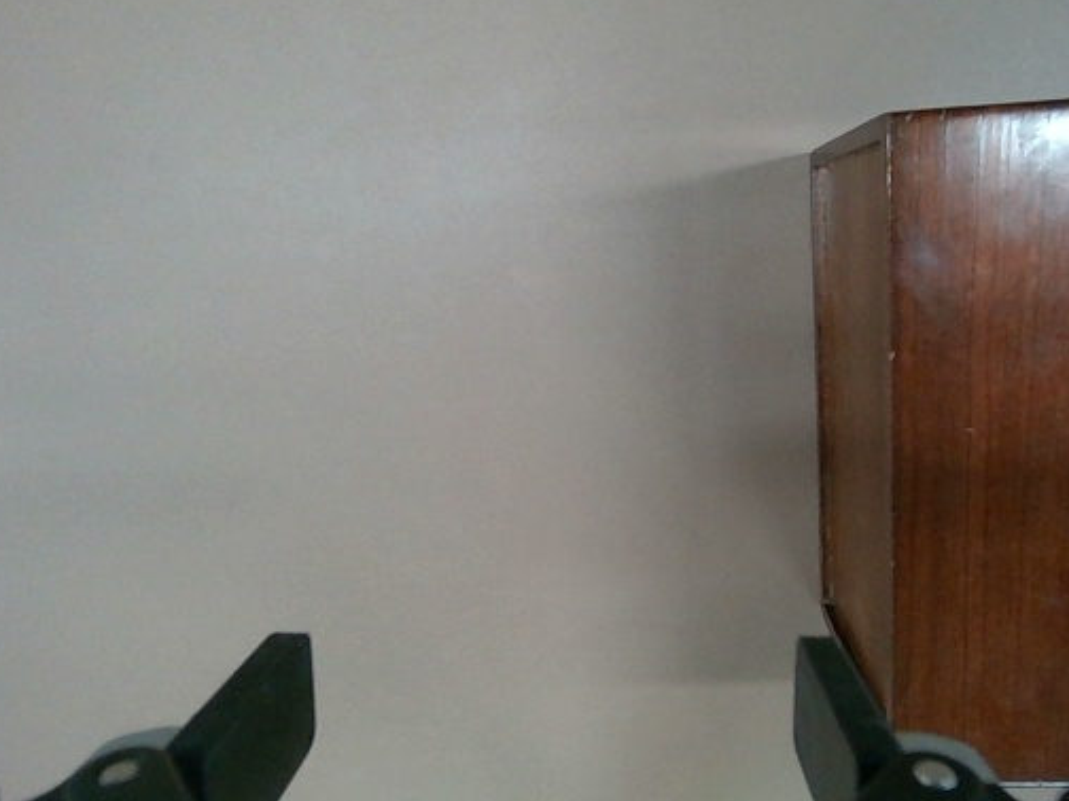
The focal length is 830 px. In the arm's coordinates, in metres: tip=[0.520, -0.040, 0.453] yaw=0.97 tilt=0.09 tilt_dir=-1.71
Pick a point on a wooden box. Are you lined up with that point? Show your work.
Wooden box: pixel (1048, 274)
Going straight down, the gripper lands at: (642, 373)
Offset right in the image ≈ 0.198 m
Offset up in the image ≈ 0.072 m
Image right, in the arm's axes = (cos(yaw), sin(yaw)) = (cos(0.97), sin(0.97)) = (0.565, 0.825)
Image up, in the arm's axes = (-sin(yaw), cos(yaw)) = (-0.825, 0.565)
Move = offset right × image right + offset up × image up = 0.198 × (0.565, 0.825) + 0.072 × (-0.825, 0.565) = (0.052, 0.204) m
Target = tip + move = (0.520, -0.040) + (0.052, 0.204) = (0.572, 0.164) m
Distance to move = √(0.052² + 0.204²) = 0.211 m
Lined up (within 0.02 m)? 0.211 ≥ 0.02, so no
